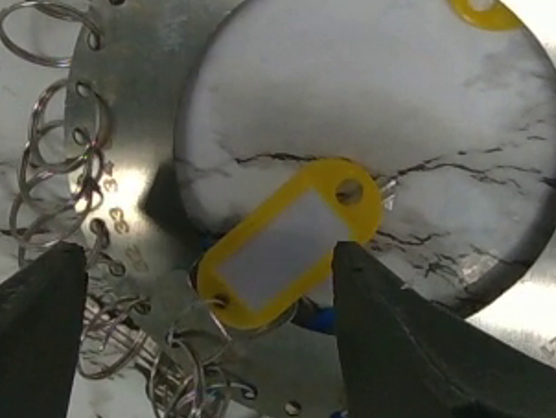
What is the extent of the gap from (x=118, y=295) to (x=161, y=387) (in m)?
0.028

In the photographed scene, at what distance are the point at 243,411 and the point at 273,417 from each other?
0.012m

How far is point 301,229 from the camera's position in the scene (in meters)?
0.169

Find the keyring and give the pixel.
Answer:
[139,85]

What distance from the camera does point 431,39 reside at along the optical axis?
15.6 centimetres

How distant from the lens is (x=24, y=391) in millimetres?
105

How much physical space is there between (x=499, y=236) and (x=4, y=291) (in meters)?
0.109

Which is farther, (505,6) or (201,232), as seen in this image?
(201,232)

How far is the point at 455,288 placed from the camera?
0.174 m

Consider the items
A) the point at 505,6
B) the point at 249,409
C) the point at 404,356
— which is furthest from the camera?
the point at 249,409

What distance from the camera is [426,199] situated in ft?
0.549

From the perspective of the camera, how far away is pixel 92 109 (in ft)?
0.554

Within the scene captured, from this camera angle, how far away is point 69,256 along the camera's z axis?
134 mm

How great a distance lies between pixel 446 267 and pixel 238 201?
51 mm

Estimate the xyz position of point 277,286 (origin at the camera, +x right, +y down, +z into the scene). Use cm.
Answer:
(0.0, 1.8, 17.3)

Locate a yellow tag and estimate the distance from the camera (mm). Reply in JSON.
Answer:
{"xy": [286, 242], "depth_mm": 170}

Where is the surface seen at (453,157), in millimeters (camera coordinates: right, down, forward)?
(39, -12, 163)

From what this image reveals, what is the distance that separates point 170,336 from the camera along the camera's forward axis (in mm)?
183
